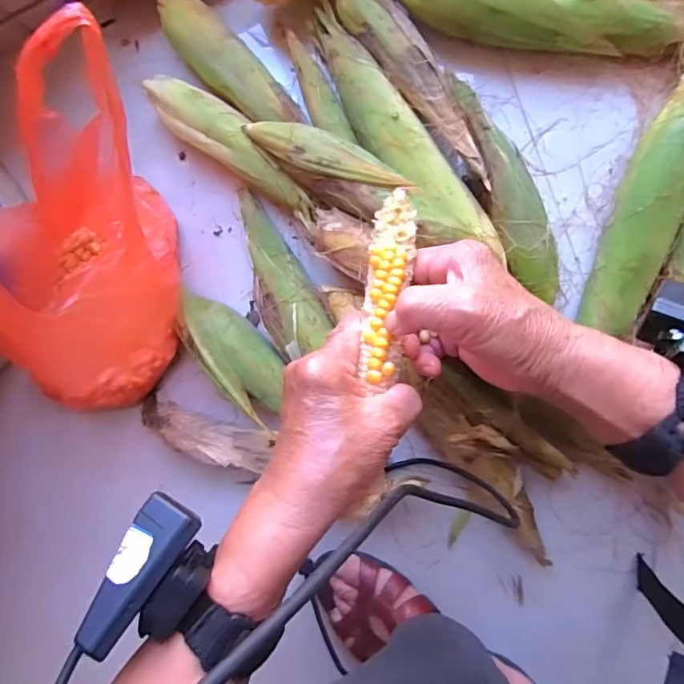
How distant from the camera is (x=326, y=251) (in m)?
0.399

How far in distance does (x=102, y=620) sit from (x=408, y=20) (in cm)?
45.4

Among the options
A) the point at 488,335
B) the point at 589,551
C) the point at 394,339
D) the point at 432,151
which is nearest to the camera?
the point at 488,335

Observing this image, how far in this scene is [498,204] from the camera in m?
0.404

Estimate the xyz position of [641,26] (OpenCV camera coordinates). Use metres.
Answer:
(0.232, -0.244, 0.383)

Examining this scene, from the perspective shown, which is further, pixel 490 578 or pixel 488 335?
pixel 490 578

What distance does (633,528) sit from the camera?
0.446 meters

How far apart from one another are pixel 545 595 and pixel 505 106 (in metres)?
0.443

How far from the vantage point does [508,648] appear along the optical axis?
0.468 metres

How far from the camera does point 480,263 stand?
0.273 meters

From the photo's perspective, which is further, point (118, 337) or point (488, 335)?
point (118, 337)

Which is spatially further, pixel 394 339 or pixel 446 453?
pixel 446 453

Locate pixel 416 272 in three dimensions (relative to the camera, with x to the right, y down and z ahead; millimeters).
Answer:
(46, -42, 302)

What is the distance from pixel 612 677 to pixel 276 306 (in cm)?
45.9

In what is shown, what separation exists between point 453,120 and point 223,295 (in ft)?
0.844

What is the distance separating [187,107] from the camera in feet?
1.387

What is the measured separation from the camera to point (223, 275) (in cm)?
47.7

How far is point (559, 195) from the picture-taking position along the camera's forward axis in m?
0.433

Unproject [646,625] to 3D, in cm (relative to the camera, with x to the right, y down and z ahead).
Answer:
(27.4, 25.4, 44.4)

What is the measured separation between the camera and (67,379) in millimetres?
435

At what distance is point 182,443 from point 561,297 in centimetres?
36.7

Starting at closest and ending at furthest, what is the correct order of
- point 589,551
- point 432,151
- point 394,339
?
point 394,339, point 432,151, point 589,551

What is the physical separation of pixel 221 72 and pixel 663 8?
35.2 cm
